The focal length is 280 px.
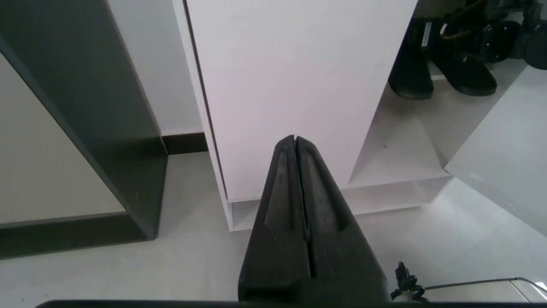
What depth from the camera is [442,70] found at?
0.442 metres

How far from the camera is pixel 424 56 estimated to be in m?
0.459

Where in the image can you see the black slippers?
(444, 68)
